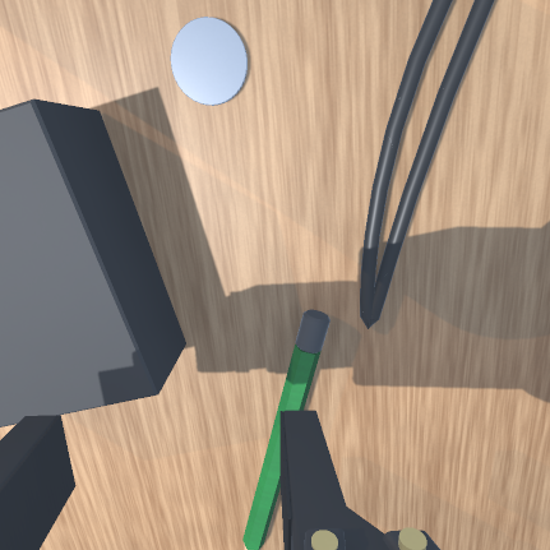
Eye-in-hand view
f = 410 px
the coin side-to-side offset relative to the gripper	9 mm to the right
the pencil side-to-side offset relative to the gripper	34 mm to the right
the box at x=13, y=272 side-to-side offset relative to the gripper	46 mm to the left
